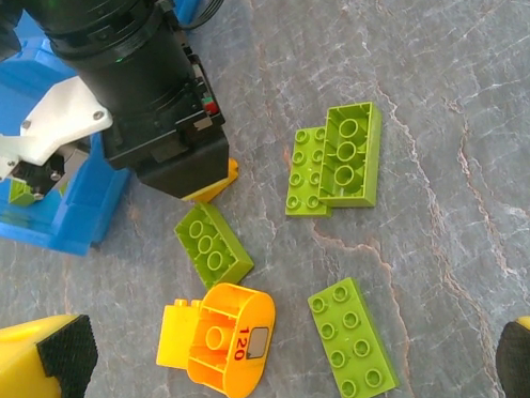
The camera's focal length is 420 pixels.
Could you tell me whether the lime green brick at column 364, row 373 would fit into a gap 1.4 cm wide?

no

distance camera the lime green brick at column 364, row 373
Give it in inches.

9.0 in

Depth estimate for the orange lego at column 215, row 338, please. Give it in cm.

25.5 cm

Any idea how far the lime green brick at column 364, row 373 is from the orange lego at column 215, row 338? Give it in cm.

9.1 cm

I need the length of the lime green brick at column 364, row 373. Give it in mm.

62 mm

